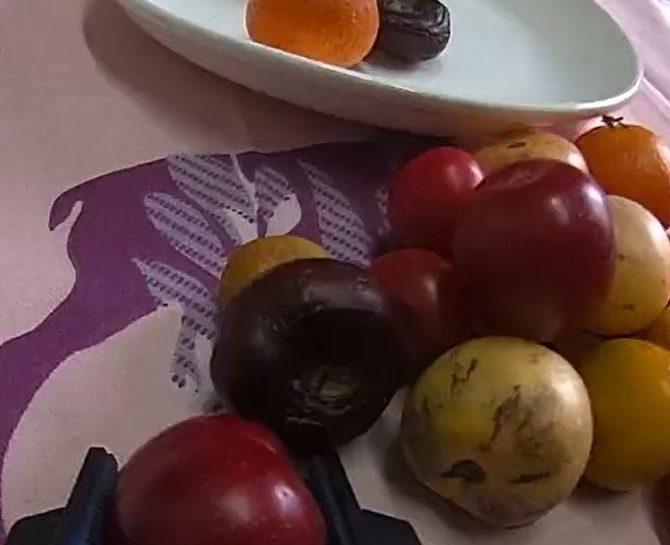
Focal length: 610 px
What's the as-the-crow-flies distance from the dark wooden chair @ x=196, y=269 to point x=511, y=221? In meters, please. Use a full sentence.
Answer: I don't see any dark wooden chair in this image.
Find a white oval plate. Give the pixel, then the depth in meters.
Answer: x=515, y=63, 0.27 m
how far away is the dark red apple @ x=214, y=527 from the camera in this shot
In meters, please. Use a full sentence.
Answer: The dark red apple @ x=214, y=527 is at a depth of 0.09 m.
Based on this photo, what's the distance between point x=45, y=458 and point x=346, y=444? In meters, please. Tell me briefly.
Answer: Point x=45, y=458 and point x=346, y=444 are 0.07 m apart.
distance point x=350, y=444 and point x=571, y=178
In meters, please. Tell me briefly.
Answer: From point x=350, y=444 to point x=571, y=178 it is 0.08 m.
